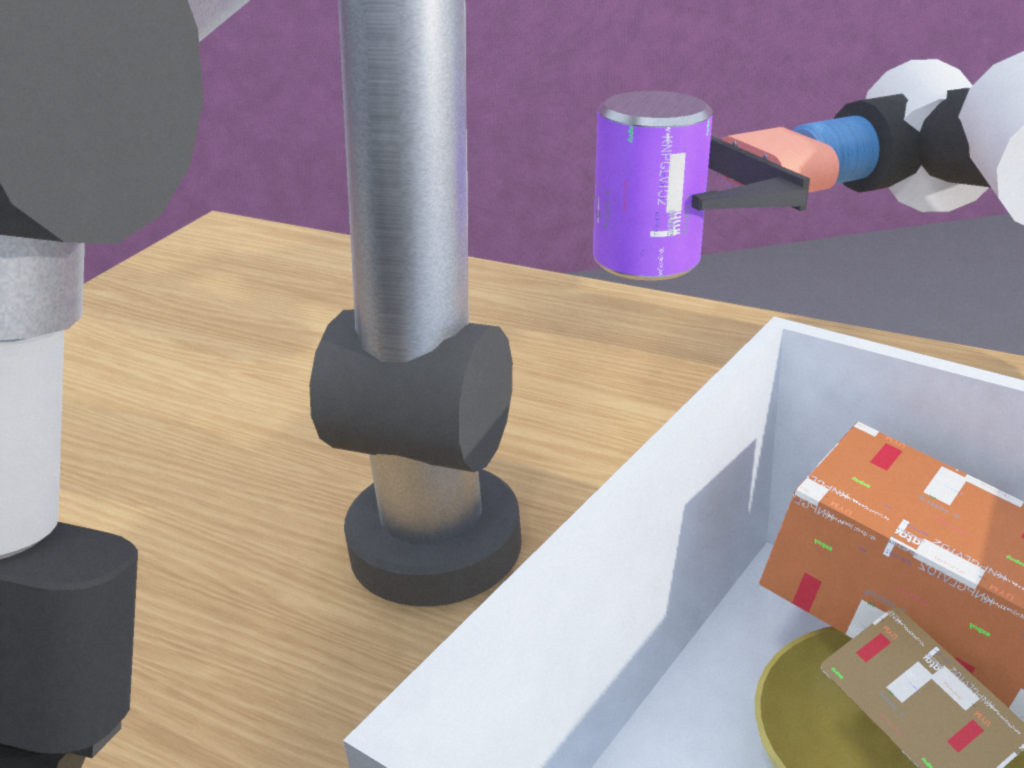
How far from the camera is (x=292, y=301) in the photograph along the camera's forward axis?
43.25 inches

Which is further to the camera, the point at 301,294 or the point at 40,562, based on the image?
the point at 301,294

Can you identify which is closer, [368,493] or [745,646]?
[745,646]

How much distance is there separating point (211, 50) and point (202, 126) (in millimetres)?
191

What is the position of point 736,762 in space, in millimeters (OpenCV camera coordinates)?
(122, 206, 595)

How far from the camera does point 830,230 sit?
3.172 metres

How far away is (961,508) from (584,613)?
0.687ft

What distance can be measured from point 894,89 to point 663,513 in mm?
435

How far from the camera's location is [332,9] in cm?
262.6

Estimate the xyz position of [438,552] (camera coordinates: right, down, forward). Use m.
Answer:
(-0.048, 0.109, 0.708)

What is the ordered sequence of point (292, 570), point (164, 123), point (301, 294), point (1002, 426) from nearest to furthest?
1. point (164, 123)
2. point (1002, 426)
3. point (292, 570)
4. point (301, 294)

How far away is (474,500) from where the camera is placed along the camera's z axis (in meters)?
0.723

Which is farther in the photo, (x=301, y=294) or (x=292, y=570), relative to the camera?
(x=301, y=294)

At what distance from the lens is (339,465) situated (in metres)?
0.856

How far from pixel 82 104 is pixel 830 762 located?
496 mm

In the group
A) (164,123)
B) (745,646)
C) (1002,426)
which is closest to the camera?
(164,123)

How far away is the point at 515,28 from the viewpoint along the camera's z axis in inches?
107.15

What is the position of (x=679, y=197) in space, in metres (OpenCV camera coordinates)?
(0.108, -0.120, 0.705)

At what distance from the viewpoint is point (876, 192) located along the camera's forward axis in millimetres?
3132

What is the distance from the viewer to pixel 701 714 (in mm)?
624

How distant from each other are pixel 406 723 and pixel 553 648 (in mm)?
108

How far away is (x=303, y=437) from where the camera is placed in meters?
0.892

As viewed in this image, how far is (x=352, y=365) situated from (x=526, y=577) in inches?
8.78
